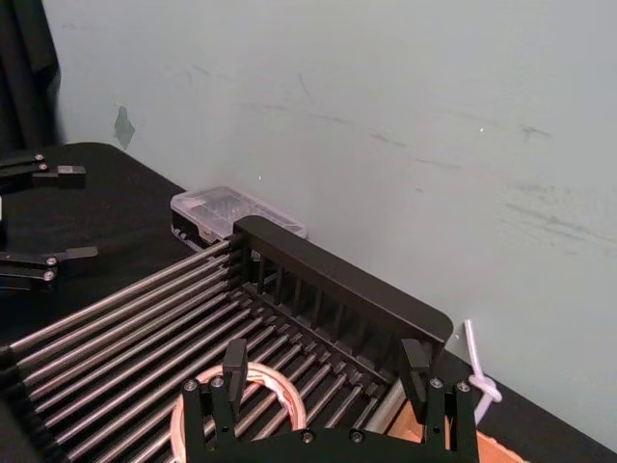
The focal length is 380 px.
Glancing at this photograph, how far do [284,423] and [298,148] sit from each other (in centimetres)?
28.0

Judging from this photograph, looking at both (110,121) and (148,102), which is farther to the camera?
(110,121)

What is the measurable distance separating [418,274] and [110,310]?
0.28m

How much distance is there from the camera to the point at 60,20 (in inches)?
27.66

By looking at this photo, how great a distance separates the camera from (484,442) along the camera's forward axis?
0.864 ft

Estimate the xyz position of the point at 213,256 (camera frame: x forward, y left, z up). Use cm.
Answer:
(34.2, 8.7, -1.7)

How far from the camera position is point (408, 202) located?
363 millimetres

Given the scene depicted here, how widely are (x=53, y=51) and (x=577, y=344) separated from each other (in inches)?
39.10

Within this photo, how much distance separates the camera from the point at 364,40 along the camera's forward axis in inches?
13.25

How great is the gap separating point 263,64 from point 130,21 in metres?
0.29

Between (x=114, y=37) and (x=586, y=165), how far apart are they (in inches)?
26.29

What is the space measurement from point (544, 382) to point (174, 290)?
338 mm

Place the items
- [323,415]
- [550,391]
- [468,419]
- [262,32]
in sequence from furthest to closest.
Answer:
[262,32] > [550,391] > [323,415] > [468,419]

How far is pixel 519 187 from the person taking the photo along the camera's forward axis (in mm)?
297

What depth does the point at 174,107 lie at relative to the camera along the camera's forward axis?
1.826ft

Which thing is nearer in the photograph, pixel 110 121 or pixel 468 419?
pixel 468 419

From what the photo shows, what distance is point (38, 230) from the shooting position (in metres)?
0.46

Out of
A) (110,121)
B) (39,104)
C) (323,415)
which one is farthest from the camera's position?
(39,104)

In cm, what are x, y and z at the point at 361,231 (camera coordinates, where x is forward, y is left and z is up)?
(41.0, -5.4, 0.7)

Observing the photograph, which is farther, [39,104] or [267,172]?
[39,104]

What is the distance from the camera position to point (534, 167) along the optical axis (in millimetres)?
286

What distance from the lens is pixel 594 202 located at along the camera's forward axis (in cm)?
26.9

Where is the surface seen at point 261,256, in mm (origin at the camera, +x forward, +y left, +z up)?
(356, 46, -18)
